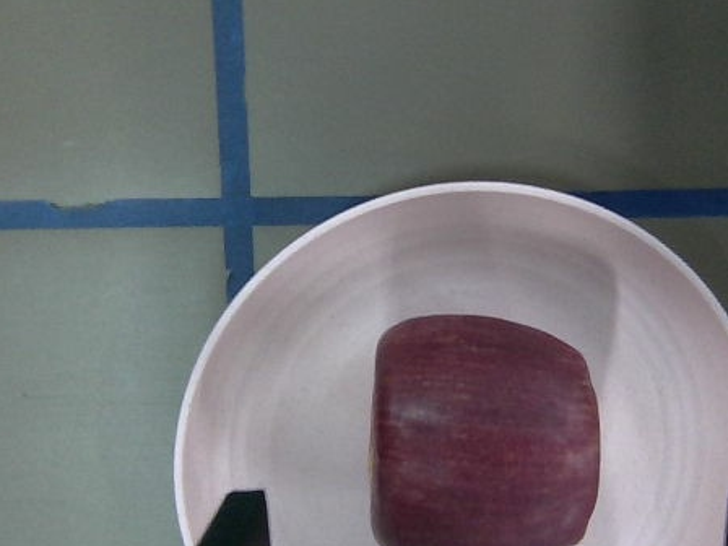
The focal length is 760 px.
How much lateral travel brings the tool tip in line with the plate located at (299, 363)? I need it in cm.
left: 6.2cm
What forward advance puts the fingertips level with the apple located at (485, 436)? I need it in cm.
3.8cm
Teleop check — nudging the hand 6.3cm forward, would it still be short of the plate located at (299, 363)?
yes
